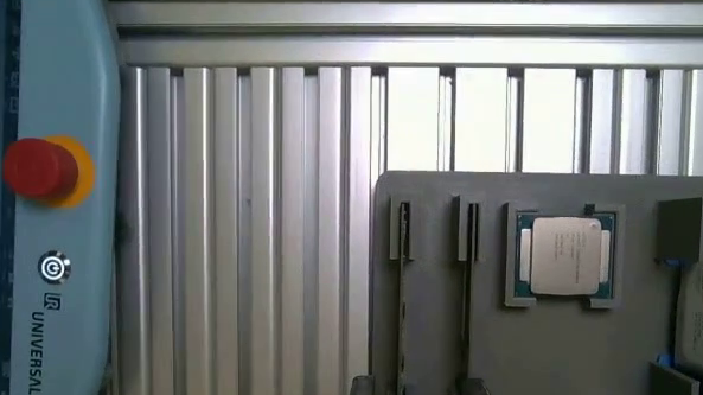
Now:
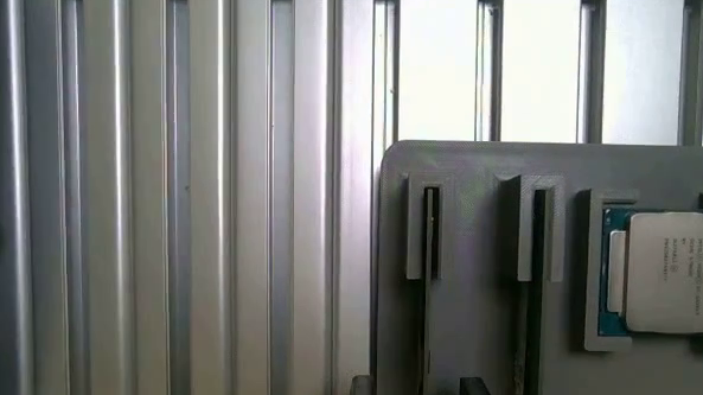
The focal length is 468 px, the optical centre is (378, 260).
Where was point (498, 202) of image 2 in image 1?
[450, 211]
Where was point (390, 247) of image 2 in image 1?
[381, 240]
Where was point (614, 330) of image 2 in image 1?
[524, 293]
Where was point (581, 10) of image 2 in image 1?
[510, 81]
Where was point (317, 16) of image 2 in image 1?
[333, 89]
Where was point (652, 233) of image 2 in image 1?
[547, 230]
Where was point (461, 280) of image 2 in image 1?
[427, 261]
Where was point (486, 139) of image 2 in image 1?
[446, 169]
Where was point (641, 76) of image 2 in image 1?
[548, 126]
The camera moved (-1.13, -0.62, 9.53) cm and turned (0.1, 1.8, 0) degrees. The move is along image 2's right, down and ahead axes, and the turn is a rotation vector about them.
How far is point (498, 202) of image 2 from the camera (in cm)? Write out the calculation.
Same point in image 1: (450, 211)
Lens distortion: small
With the camera's turn undone = (450, 211) rotated by (-0.1, -1.8, 0) degrees = (435, 212)
Shift in x = 435 - 498 = -63 px
Pixels from centre = 435 - 378 = 57 px
Depth = (focal length × move right - pixels from centre × move ahead) / shift = (468 × (-1.13) - 57 × 9.53) / (-63) = (-528.84 - 543.21) / (-63) = -1072.05 / (-63) = 17.0 cm
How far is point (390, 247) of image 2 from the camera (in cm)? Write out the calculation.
Same point in image 1: (381, 240)
Lens distortion: small
With the camera's turn undone = (381, 240) rotated by (-0.1, -1.8, 0) degrees = (366, 241)
Shift in x = 366 - 390 = -24 px
Pixels from centre = 366 - 378 = -12 px
Depth = (focal length × move right - pixels from centre × move ahead) / shift = (468 × (-1.13) - (-12) × 9.53) / (-24) = (-528.84 - (-114.36)) / (-24) = -414.48 / (-24) = 17.3 cm
